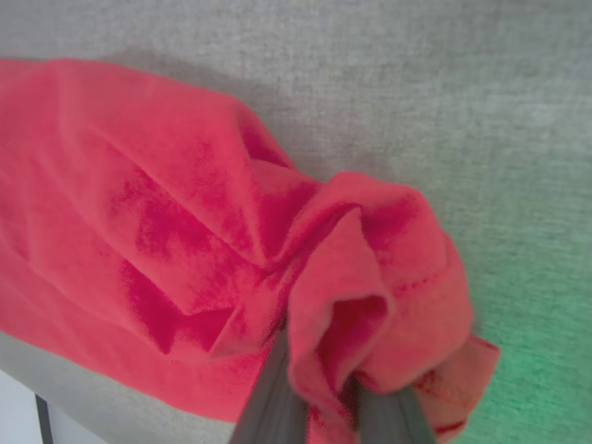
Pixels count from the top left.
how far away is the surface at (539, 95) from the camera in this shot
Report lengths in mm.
65 millimetres, roughly.
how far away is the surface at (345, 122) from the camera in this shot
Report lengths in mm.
89 millimetres, roughly.
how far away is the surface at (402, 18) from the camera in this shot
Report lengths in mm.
78 millimetres, roughly.
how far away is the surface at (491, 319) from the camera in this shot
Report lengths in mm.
76 millimetres, roughly.
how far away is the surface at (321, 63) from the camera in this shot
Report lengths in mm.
90 millimetres, roughly.
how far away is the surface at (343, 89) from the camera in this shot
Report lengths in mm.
88 millimetres, roughly.
